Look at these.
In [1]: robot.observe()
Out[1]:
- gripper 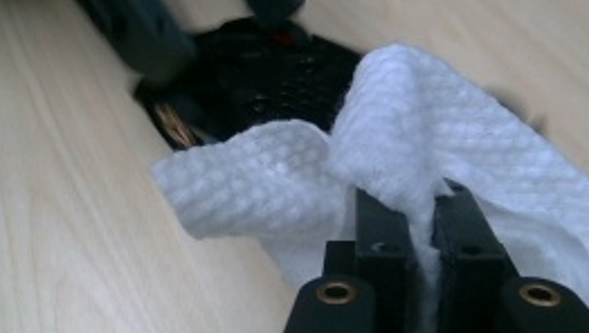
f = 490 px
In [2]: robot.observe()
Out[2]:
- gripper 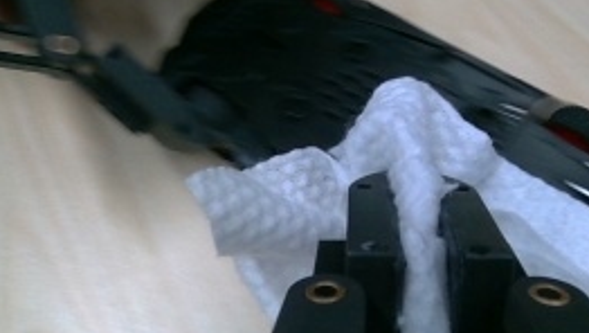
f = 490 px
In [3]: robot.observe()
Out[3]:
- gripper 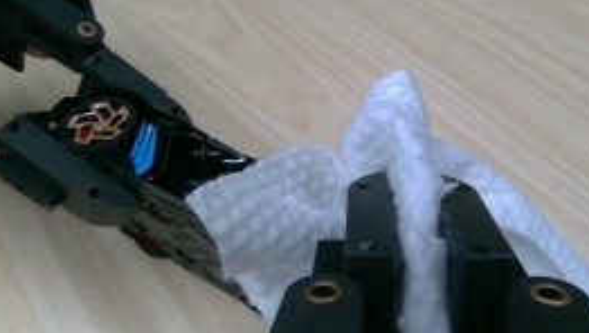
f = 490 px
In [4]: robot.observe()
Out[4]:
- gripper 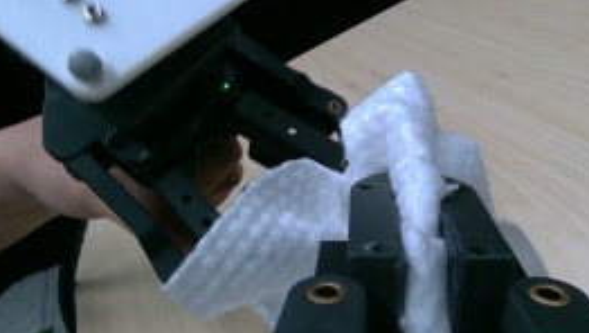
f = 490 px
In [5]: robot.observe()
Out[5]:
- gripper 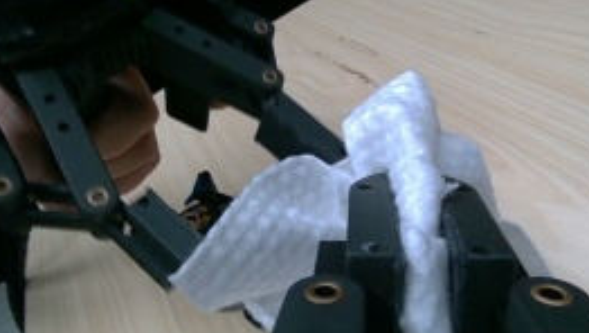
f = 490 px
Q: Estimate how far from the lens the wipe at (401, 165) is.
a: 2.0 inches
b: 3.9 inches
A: b: 3.9 inches
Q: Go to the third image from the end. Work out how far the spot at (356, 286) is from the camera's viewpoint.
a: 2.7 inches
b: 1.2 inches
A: a: 2.7 inches
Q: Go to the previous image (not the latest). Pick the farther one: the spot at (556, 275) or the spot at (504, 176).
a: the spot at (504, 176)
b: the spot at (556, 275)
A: a: the spot at (504, 176)
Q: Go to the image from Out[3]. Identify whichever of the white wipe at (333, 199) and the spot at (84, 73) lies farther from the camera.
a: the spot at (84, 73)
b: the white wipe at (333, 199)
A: a: the spot at (84, 73)
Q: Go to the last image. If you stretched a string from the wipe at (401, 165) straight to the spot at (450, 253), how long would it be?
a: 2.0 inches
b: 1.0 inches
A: b: 1.0 inches
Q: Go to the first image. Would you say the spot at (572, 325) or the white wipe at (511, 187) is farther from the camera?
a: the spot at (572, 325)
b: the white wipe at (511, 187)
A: b: the white wipe at (511, 187)
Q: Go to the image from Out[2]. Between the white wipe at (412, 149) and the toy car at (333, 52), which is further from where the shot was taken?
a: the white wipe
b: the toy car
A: b: the toy car
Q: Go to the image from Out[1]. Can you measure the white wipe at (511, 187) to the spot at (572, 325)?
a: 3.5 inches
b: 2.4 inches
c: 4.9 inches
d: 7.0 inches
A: b: 2.4 inches
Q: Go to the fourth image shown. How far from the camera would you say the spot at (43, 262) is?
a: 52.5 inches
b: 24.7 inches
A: a: 52.5 inches
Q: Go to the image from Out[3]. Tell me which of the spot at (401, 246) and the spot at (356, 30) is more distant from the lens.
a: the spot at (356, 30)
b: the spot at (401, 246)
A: a: the spot at (356, 30)
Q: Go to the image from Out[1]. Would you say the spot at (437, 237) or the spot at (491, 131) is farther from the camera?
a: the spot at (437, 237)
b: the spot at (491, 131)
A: b: the spot at (491, 131)
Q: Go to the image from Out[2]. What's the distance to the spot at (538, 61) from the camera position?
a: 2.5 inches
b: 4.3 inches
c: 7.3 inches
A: c: 7.3 inches
